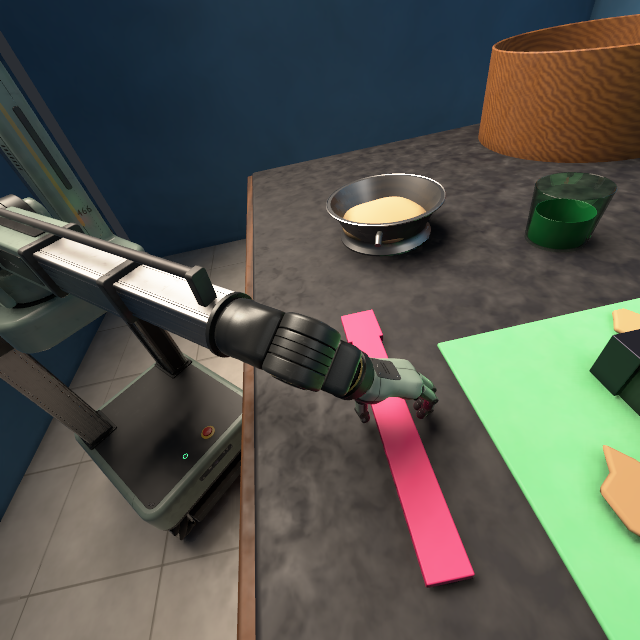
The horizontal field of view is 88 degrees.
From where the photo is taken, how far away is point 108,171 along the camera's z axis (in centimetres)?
220.3

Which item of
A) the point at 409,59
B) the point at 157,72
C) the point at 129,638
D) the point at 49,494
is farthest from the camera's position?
the point at 409,59

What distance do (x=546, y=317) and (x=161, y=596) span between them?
133.7 cm

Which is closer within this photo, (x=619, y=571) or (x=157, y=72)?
(x=619, y=571)

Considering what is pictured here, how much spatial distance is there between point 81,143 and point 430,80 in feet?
7.50

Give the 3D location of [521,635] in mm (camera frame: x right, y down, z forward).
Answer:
(207, 324, 336)

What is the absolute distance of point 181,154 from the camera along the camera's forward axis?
7.230 ft

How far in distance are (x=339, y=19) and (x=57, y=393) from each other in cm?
232.7

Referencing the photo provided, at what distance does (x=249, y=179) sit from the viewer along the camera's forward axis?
1554mm

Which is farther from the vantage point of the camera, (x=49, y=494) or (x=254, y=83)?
(x=254, y=83)

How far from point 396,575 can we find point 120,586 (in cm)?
114.7

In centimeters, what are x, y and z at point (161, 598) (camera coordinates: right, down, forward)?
(-49.5, 87.0, 102.0)

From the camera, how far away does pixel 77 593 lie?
1065mm

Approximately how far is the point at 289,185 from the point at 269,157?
3.770ft

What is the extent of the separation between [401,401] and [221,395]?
0.88 metres

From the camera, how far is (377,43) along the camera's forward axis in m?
1.98

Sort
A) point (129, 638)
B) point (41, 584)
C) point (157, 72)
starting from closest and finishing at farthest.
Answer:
point (129, 638) < point (41, 584) < point (157, 72)

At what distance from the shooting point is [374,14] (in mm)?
1886

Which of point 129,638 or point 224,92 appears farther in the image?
point 224,92

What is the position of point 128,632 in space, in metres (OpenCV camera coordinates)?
(-0.570, 0.930, 0.973)

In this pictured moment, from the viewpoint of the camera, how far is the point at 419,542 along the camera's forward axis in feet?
1.28

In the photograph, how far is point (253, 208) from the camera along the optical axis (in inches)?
48.58

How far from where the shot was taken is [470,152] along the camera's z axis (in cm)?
129.7
